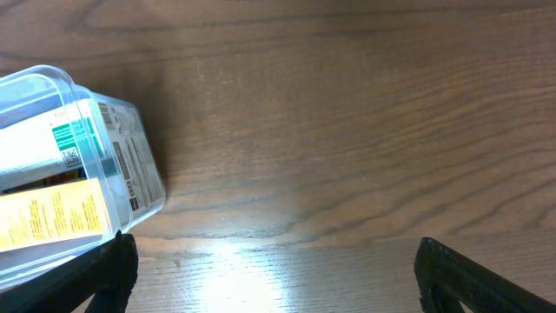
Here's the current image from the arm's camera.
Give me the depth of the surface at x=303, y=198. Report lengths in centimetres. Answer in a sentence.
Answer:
The z-distance from the camera to the surface at x=303, y=198 is 26.4 centimetres.
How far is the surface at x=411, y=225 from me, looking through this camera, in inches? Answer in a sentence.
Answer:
Looking through the camera, the surface at x=411, y=225 is about 10.1 inches away.
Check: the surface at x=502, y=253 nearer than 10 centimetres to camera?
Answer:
Nope
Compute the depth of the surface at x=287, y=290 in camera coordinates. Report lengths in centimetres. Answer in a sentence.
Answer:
From the lens, the surface at x=287, y=290 is about 27.1 centimetres away.
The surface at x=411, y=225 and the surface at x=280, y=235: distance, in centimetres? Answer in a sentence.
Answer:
The surface at x=411, y=225 and the surface at x=280, y=235 are 12.1 centimetres apart.
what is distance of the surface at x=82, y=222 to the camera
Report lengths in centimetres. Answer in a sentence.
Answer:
Measured from the camera, the surface at x=82, y=222 is 19.0 centimetres away.
